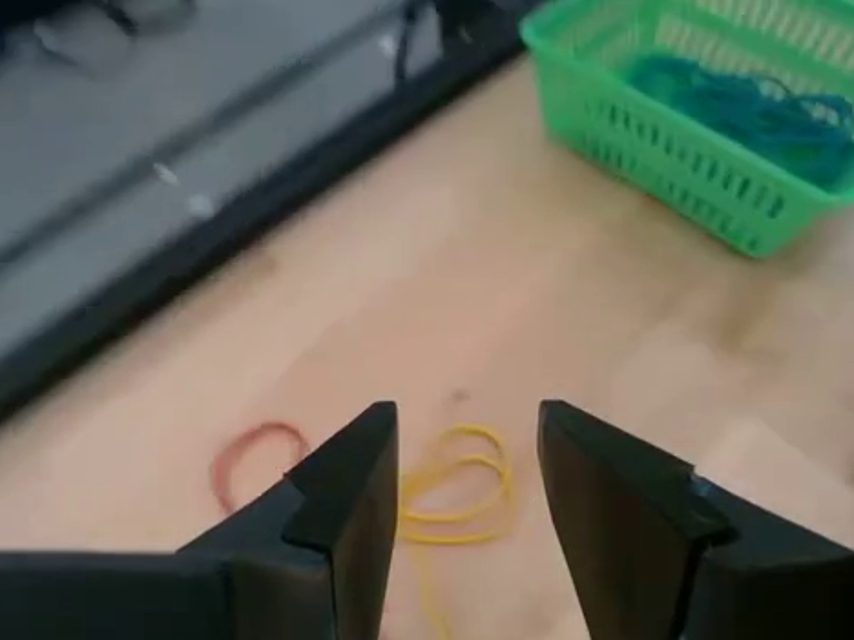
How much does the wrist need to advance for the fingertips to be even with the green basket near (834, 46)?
19.9 cm
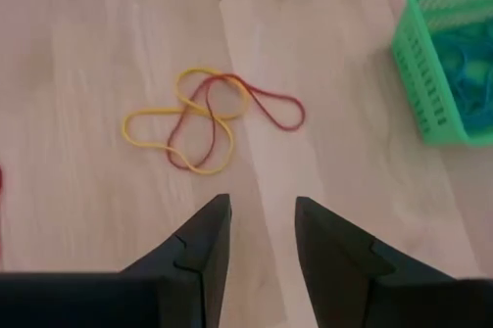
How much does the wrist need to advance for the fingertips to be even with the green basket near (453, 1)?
15.4 cm
